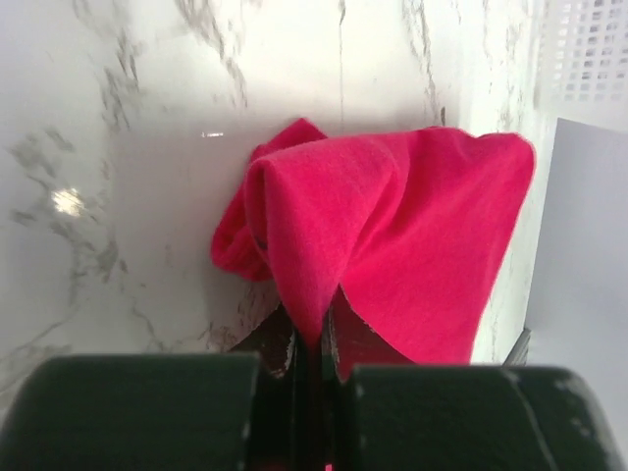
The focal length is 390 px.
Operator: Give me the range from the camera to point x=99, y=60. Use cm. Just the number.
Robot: 9.7
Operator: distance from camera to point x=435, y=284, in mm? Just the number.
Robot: 206
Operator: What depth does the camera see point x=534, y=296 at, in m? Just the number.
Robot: 0.709
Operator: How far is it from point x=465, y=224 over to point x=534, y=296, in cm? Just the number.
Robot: 60.6
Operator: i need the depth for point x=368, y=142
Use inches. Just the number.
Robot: 6.0
